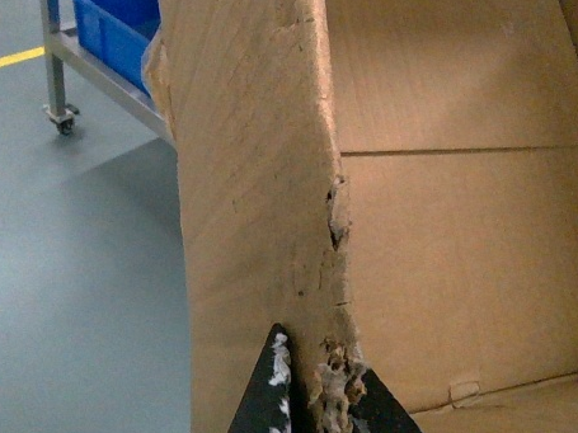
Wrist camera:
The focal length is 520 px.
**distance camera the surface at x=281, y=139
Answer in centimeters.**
9.3 centimeters

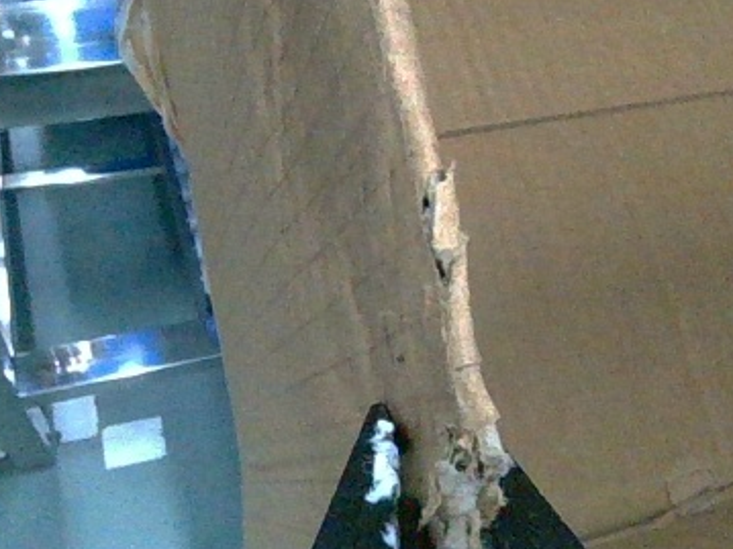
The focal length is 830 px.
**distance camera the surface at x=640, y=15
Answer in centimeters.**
33.2 centimeters

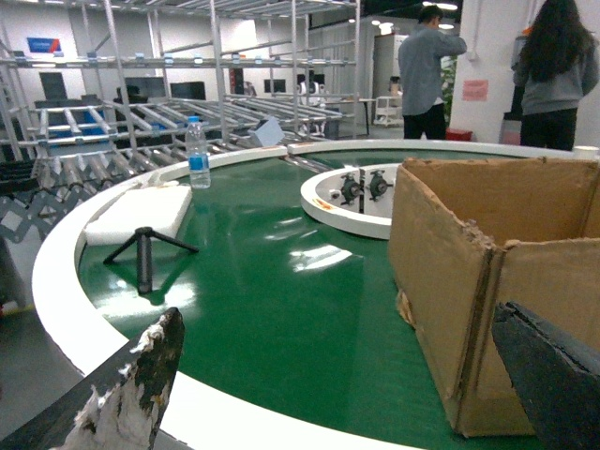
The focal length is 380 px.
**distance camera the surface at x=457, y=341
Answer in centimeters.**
32.5 centimeters

